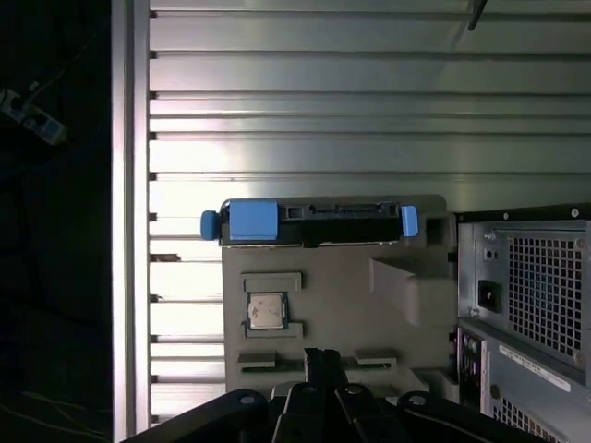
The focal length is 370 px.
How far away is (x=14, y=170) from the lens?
1126 mm

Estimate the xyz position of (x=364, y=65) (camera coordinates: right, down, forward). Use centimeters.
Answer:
(6.8, -15.9, 35.9)

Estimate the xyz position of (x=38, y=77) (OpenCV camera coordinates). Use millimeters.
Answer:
(-814, -473, 1142)

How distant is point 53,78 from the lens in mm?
1144

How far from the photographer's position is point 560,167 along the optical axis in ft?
1.194

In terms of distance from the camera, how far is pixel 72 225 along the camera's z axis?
3.703ft

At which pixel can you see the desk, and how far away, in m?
(369, 121), 0.360 m

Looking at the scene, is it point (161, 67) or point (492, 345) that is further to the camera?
point (161, 67)

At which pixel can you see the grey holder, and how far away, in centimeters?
(342, 305), 35.1 centimeters

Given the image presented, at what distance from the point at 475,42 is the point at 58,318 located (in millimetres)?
1291

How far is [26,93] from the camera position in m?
1.142

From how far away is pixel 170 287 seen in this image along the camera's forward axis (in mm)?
357

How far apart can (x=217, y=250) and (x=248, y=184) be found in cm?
7.2

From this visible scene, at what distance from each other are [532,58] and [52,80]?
1309 millimetres

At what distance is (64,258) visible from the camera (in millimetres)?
1127

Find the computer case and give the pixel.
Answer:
(526, 295)

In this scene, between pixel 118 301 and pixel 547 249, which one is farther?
pixel 118 301

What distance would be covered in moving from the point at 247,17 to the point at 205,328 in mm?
309

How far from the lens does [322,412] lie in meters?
0.096

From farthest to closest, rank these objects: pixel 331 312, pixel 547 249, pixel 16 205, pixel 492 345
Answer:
pixel 16 205 → pixel 331 312 → pixel 492 345 → pixel 547 249
